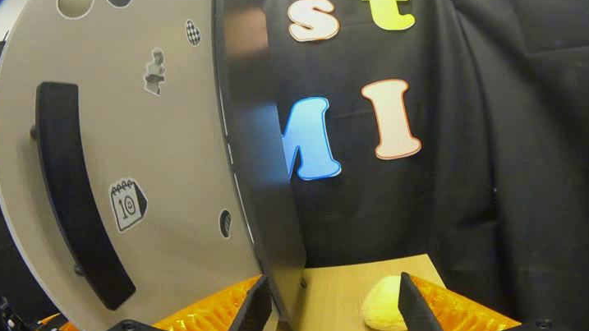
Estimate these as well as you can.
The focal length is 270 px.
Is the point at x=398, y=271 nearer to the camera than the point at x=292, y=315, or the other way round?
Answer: the point at x=292, y=315
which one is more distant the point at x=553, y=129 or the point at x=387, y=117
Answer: the point at x=387, y=117
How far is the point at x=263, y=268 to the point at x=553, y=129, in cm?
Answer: 74 cm
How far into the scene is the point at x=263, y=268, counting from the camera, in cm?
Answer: 42 cm
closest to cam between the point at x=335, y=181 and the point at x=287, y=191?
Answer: the point at x=287, y=191
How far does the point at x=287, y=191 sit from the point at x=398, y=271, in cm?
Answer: 43 cm
